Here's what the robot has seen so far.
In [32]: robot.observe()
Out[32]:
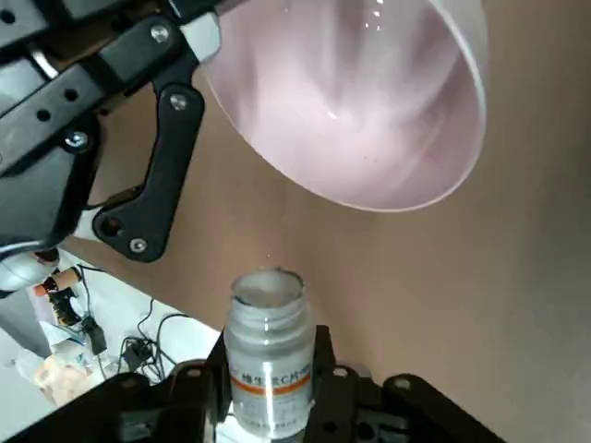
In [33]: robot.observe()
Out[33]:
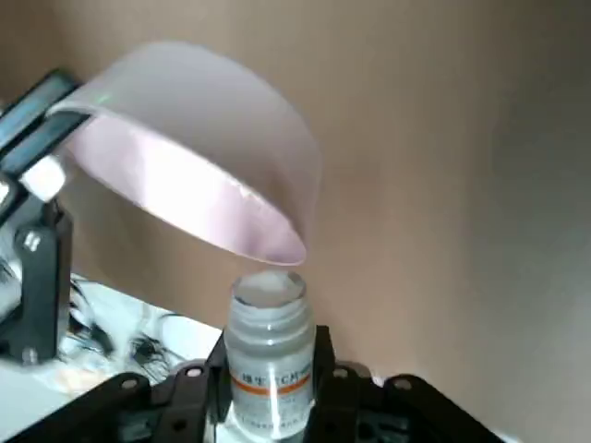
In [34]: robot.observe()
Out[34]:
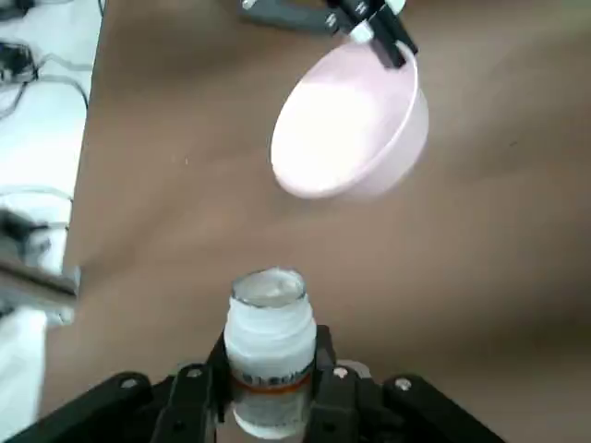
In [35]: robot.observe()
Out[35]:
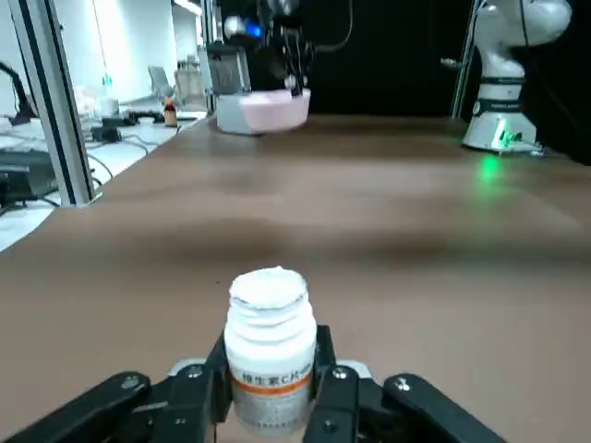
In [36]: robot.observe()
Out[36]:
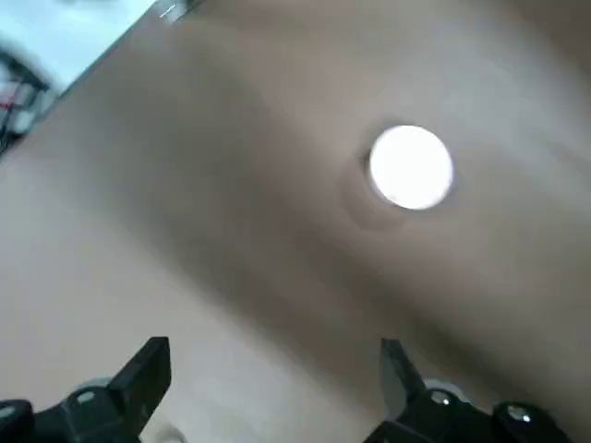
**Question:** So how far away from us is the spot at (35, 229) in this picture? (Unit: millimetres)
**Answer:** about 450 mm

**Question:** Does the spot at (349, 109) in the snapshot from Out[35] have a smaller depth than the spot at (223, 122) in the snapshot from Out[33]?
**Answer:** no

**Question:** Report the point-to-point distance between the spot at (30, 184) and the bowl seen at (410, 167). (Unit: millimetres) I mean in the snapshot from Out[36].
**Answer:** about 514 mm

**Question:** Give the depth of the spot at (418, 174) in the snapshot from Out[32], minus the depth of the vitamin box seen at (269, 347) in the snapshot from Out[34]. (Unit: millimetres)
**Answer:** 37 mm

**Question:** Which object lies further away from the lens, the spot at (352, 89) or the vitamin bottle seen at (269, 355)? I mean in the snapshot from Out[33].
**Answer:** the spot at (352, 89)

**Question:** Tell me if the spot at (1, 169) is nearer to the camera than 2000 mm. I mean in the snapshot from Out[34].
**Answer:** yes

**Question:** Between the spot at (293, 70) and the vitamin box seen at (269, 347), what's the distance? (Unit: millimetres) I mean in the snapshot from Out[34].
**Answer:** about 564 mm

